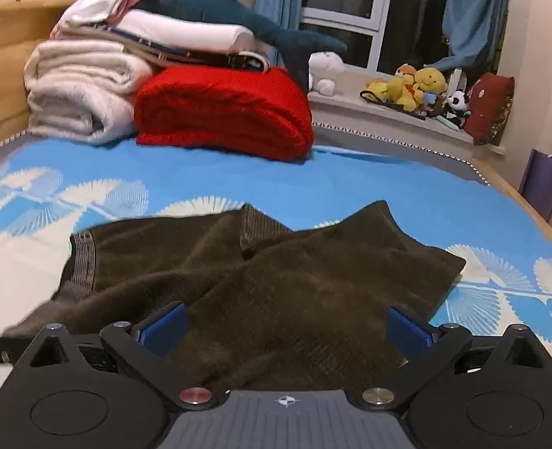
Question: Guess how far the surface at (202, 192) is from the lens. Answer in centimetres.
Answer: ~68.7 centimetres

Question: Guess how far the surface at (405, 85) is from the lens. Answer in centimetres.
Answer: ~134.4 centimetres

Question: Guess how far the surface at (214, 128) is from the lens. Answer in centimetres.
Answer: ~87.3 centimetres

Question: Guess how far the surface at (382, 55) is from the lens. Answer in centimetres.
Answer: ~182.6 centimetres

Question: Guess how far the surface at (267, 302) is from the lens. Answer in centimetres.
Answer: ~34.4 centimetres

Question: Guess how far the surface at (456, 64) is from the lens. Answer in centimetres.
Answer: ~134.8 centimetres

